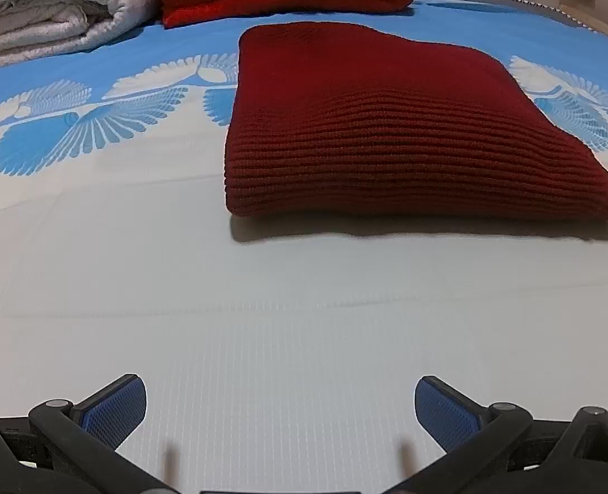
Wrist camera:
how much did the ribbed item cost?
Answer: i can't tell the price from a photo.
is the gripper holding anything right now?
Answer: no, its fingers are open and there's nothing between them.
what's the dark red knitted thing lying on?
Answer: it's lying on a white and blue sheet with a wing-like pattern.
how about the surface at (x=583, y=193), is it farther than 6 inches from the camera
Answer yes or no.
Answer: yes
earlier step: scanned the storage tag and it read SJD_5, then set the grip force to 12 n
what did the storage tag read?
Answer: SJD_5
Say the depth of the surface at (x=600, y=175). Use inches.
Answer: 10.2 inches
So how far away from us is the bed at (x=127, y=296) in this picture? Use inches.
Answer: 9.6 inches
